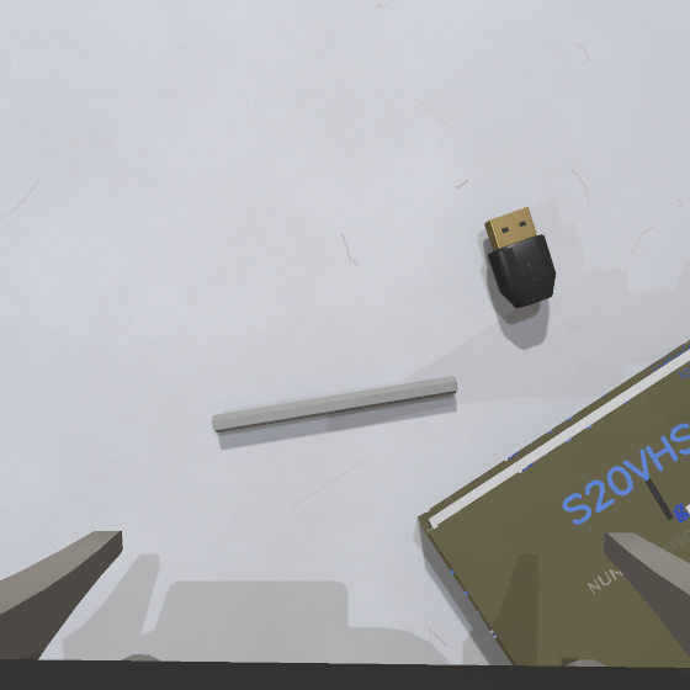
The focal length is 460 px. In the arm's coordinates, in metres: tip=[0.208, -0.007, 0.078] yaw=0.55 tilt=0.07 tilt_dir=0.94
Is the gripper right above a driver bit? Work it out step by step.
Driver bit: pixel (334, 404)
Going straight down, the gripper lands at: (350, 474)
Gap right in the picture ≈ -0.005 m
Gap up in the picture ≈ 0.022 m
Picture right, in the arm's axes = (cos(yaw), sin(yaw)) = (cos(0.55), sin(0.55)) = (0.853, 0.523)
Picture up, in the arm's axes = (-sin(yaw), cos(yaw)) = (-0.523, 0.853)
Move = gap right · picture right + gap up · picture up = -0.005 · (0.853, 0.523) + 0.022 · (-0.523, 0.853) = (-0.016, 0.016) m
Target = tip + move = (0.208, -0.007) + (-0.016, 0.016) = (0.192, 0.009) m
Length of the move = √((-0.016)² + 0.016²) = 0.023 m
Lined up (within 0.02 m)? 0.023 ≥ 0.02, so no
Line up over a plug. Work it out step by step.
Plug: pixel (520, 259)
Going straight down, the gripper lands at: (350, 474)
Gap right in the picture ≈ 0.047 m
Gap up in the picture ≈ 0.063 m
Picture right, in the arm's axes = (cos(yaw), sin(yaw)) = (cos(0.55), sin(0.55)) = (0.853, 0.523)
Picture up, in the arm's axes = (-sin(yaw), cos(yaw)) = (-0.523, 0.853)
Move = gap right · picture right + gap up · picture up = 0.047 · (0.853, 0.523) + 0.063 · (-0.523, 0.853) = (0.007, 0.078) m
Target = tip + move = (0.208, -0.007) + (0.007, 0.078) = (0.215, 0.071) m
Length of the move = √(0.007² + 0.078²) = 0.078 m
Already lined up (within 0.02 m)? 0.078 ≥ 0.02, so no
